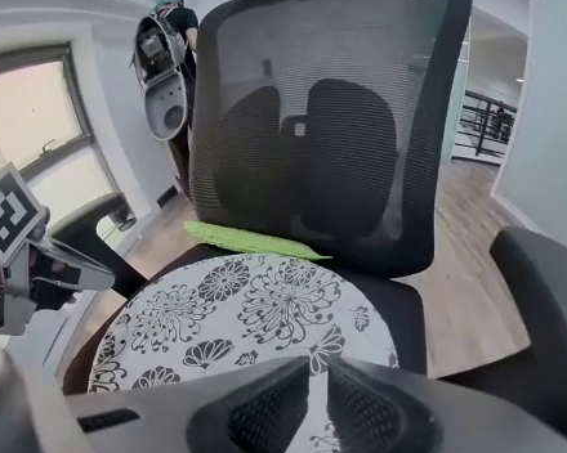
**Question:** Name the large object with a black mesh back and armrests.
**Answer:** An office chair

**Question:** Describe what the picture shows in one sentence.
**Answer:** A gripper is held over a black mesh-backed office chair with a round white floral-patterned piece and a long green item on its seat, while a person wearing a large grey device on their back stands behind it near a window.

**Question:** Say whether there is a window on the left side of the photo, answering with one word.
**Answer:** Yes

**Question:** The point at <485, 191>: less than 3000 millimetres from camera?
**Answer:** Yep.

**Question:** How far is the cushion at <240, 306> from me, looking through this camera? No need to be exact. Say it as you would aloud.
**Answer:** Two hundred sixty-four millimetres.

